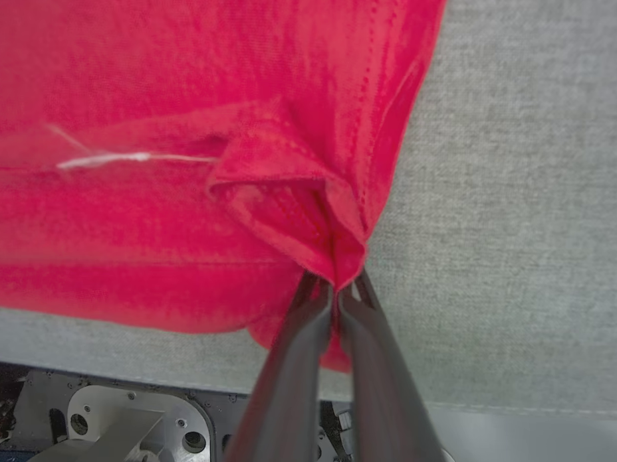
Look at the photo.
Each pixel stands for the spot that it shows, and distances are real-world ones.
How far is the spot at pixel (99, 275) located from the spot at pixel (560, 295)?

It comes to 5.7 inches.

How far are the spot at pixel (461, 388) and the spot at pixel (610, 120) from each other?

My estimate is 3.6 inches.

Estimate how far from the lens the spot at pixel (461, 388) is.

Estimated at 4.3 inches.

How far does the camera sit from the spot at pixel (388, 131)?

Close to 3.2 inches.

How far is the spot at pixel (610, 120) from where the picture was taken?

3.1 inches.

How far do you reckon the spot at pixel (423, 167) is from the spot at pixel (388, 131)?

0.6 inches or so.

